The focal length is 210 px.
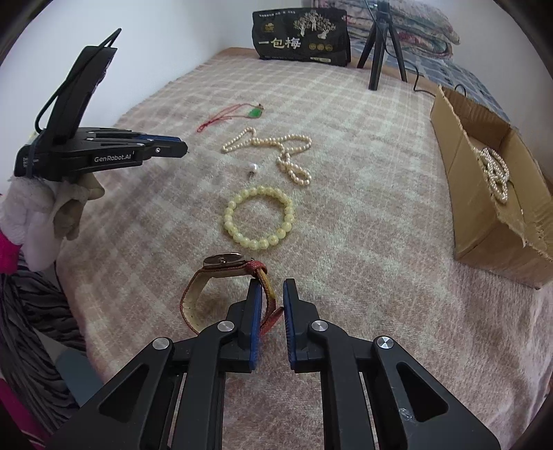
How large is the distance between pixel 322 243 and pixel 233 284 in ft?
0.238

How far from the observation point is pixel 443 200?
0.521 feet

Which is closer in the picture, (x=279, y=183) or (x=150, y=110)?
(x=279, y=183)

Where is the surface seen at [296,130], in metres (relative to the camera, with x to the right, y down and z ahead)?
(0.028, -0.117, 0.229)

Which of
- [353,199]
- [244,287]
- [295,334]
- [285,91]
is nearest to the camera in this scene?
[295,334]

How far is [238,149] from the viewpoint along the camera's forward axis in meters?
0.223

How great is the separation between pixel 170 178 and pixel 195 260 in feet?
0.368

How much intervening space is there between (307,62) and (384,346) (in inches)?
20.95

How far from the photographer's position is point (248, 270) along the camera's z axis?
0.120 meters

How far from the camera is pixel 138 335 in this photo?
0.449 feet

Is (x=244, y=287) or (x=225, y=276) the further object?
(x=244, y=287)

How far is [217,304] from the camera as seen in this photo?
0.472 feet

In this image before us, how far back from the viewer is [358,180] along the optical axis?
0.182 m

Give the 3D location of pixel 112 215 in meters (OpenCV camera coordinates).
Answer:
(-0.198, -0.019, 0.209)

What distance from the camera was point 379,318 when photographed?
12.3 cm

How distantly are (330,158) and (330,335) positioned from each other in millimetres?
173

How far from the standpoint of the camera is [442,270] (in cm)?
12.9

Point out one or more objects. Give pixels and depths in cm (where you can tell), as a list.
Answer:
- gold-faced watch (222, 260): 12.6 cm
- open cardboard box (484, 224)
- pearl strand (496, 173)
